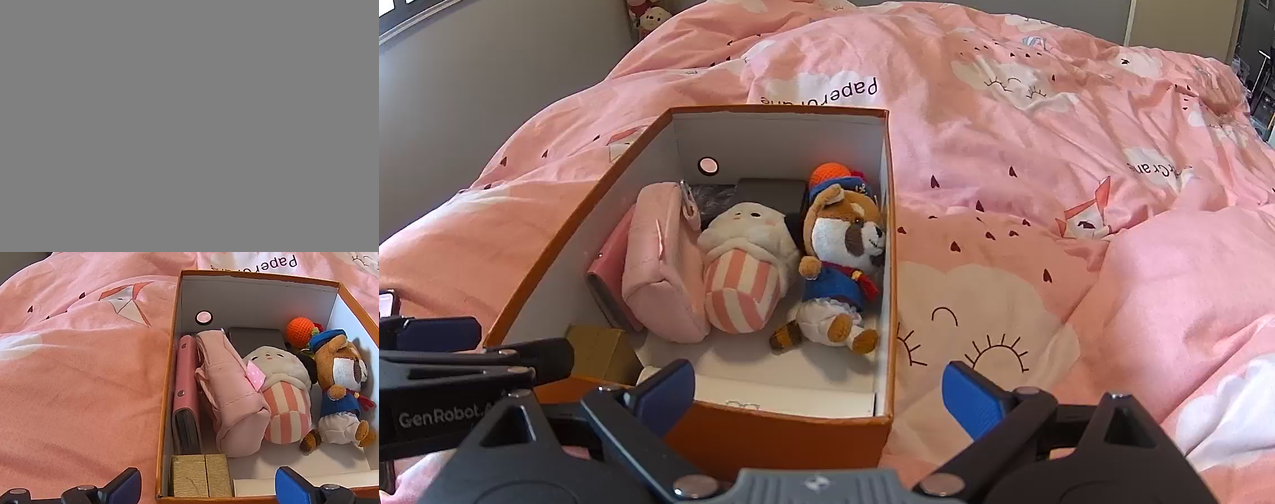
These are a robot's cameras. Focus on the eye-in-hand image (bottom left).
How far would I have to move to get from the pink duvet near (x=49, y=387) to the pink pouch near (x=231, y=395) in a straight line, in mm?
approx. 159 millimetres
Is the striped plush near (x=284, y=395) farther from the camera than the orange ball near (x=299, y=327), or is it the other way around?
the orange ball
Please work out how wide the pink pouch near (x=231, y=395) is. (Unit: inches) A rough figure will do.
approx. 2 inches
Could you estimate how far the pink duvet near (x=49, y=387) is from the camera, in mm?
approx. 248 millimetres
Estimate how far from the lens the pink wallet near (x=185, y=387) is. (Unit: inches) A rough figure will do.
approx. 10 inches
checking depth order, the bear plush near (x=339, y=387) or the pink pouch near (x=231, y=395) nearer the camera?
the pink pouch
